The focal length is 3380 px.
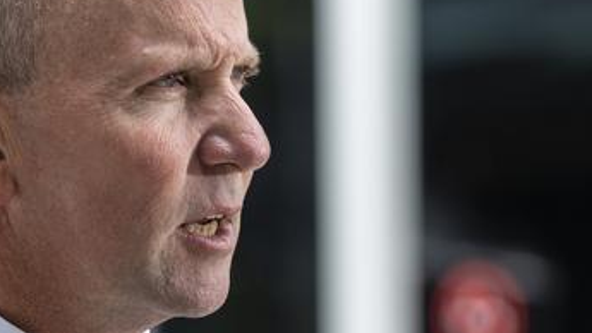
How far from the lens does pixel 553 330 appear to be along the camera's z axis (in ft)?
35.1

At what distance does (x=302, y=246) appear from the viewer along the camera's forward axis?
10044mm

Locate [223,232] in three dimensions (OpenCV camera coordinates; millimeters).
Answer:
(-59, 54, 2750)

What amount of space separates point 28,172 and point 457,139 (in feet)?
26.4

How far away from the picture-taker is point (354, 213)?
10.4 m

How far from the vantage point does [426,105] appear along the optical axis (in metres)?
10.6

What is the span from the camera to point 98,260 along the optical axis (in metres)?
2.69

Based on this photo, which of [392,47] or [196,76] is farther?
[392,47]

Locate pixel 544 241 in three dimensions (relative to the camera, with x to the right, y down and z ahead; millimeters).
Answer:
(790, 237, 10745)

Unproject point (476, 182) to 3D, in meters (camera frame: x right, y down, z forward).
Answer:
(0.57, 0.05, 10.67)

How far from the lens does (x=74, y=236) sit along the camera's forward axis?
2.70 metres

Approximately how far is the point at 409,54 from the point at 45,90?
7911 mm

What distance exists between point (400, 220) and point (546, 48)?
28.9 inches

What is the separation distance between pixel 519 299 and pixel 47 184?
8042 mm

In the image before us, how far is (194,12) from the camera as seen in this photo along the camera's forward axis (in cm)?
269

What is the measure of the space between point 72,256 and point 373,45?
7748 millimetres

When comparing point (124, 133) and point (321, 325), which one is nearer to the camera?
point (124, 133)

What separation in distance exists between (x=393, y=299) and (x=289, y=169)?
2.07 feet

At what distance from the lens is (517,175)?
10.7 meters

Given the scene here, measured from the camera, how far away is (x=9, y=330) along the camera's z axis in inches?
106

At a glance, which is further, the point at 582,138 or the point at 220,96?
the point at 582,138
